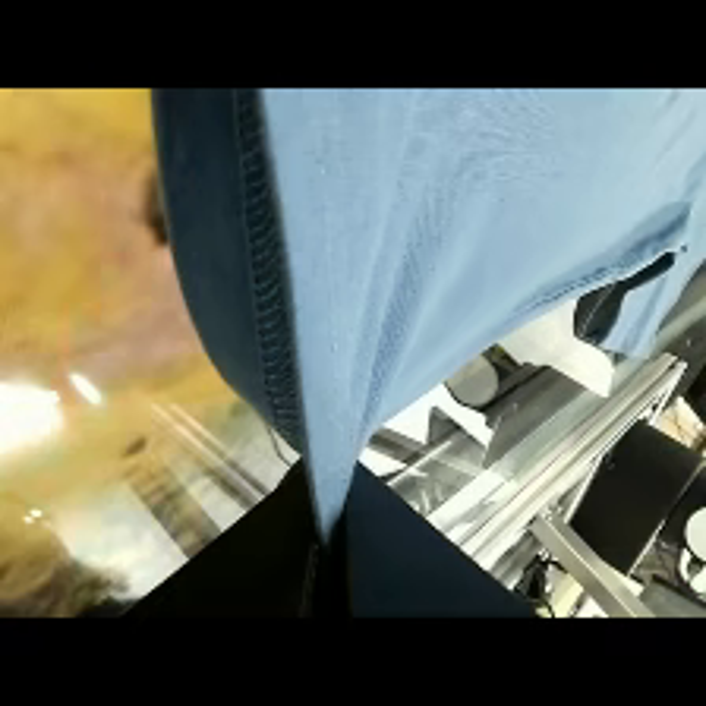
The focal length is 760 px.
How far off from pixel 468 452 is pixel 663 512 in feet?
1.147

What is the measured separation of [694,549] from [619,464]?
0.098 meters

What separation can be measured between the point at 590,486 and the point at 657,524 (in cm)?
6.7

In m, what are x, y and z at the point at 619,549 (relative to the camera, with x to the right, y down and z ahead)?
(0.283, 0.180, 0.737)

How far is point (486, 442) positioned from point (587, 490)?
0.330 meters

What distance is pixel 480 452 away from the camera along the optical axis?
46.0cm

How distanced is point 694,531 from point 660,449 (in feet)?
0.262

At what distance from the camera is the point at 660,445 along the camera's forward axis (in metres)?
0.724

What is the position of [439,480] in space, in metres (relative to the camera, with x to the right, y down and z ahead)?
(0.063, 0.066, 0.432)

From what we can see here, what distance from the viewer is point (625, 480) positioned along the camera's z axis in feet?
2.351

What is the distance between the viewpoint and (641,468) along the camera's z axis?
0.712m

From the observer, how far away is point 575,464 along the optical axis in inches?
25.74

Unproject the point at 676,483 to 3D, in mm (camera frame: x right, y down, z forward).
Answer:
(319, 109, 696)

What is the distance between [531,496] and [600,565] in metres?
0.072

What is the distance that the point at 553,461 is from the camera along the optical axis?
629 mm

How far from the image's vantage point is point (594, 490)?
0.738 m

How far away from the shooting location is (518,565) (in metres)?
0.726

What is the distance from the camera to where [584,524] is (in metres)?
0.758
